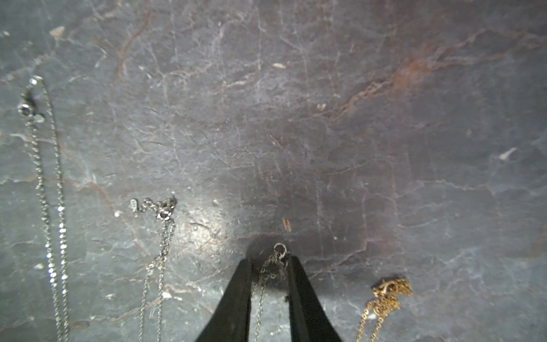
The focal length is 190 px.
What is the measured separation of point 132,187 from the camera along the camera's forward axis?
0.10 meters

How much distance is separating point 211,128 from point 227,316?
0.07 meters

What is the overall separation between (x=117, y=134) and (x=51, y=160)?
0.125 feet

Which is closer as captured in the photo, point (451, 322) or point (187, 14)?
point (187, 14)

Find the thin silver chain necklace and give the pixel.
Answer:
[275, 263]

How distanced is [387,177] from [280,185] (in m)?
0.05

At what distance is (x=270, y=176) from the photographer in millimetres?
92

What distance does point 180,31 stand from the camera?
0.272 ft

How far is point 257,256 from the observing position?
0.328 ft

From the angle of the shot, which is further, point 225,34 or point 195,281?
point 195,281

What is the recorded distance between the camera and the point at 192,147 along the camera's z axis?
0.09 m

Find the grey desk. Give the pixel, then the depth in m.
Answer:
(296, 118), 0.087 m

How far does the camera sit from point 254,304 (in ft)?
0.34

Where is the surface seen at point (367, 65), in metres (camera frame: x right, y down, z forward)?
(0.042, -0.040, 0.082)

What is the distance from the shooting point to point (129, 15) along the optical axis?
0.271 ft

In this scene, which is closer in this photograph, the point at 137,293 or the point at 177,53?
the point at 177,53

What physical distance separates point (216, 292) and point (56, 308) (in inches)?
3.77

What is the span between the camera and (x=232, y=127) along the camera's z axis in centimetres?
8.9

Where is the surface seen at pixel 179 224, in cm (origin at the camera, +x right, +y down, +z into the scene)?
(-4.6, 2.8, 9.9)
